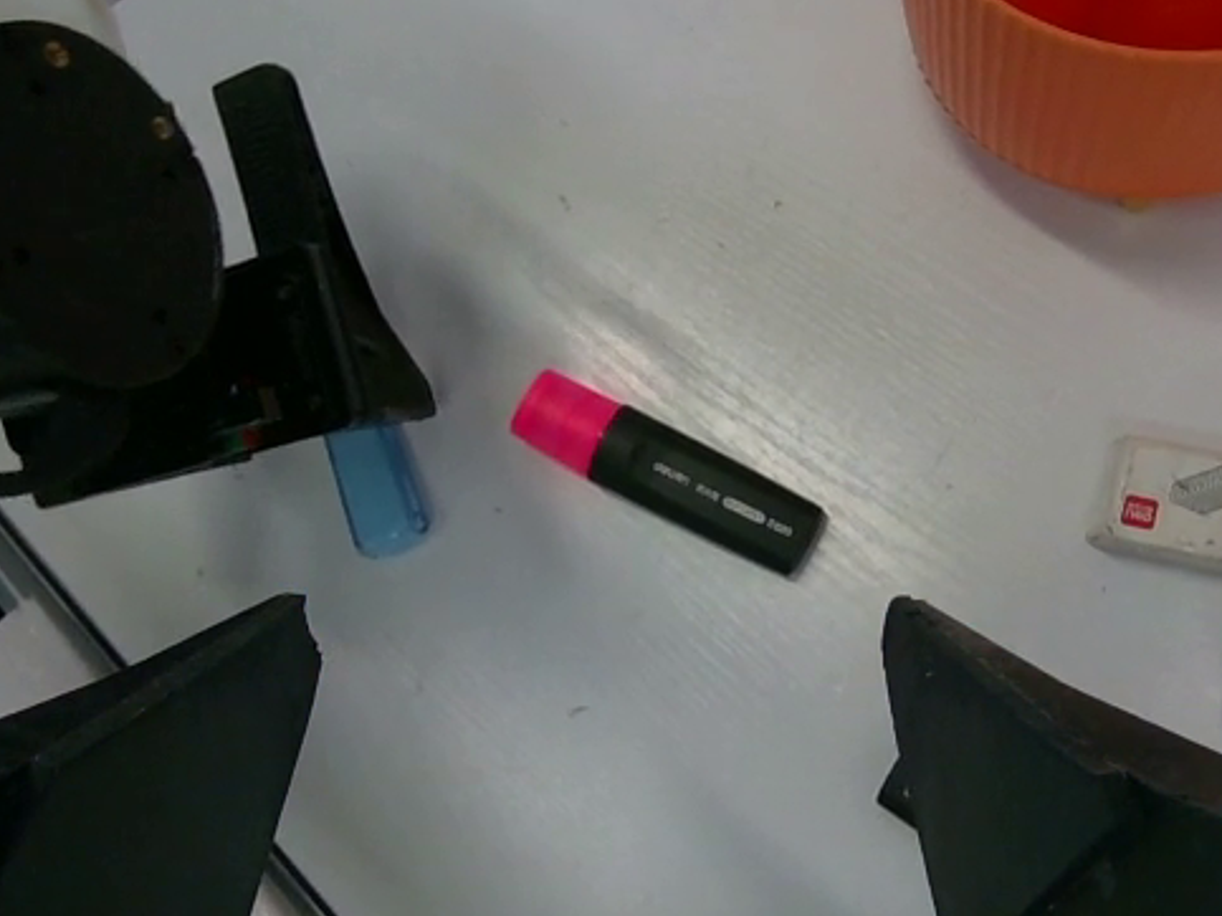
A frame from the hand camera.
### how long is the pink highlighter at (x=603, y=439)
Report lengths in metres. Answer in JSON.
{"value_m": 0.106}

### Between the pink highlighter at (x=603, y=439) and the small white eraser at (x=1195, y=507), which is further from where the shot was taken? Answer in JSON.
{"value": "pink highlighter"}

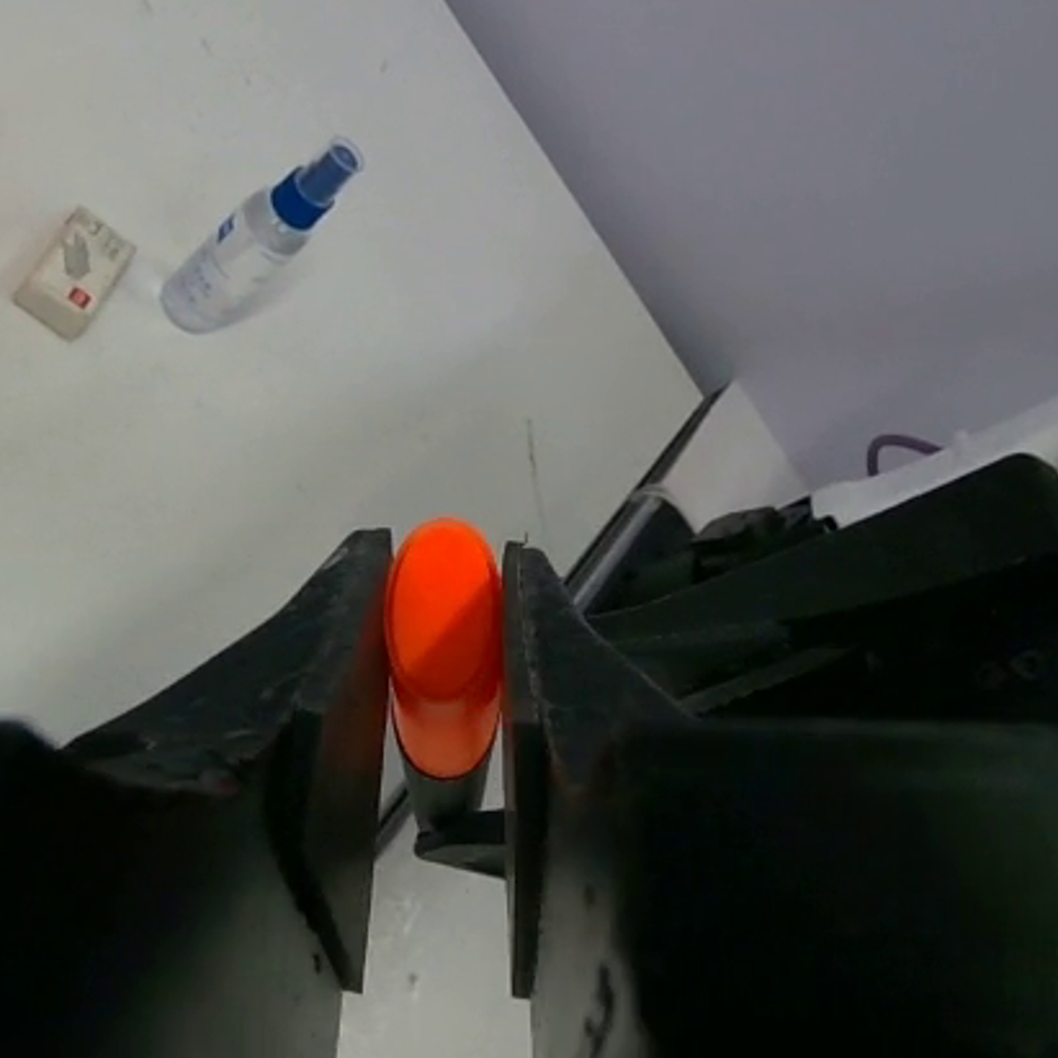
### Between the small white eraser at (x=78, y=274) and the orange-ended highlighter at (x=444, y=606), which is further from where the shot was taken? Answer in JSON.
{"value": "small white eraser"}

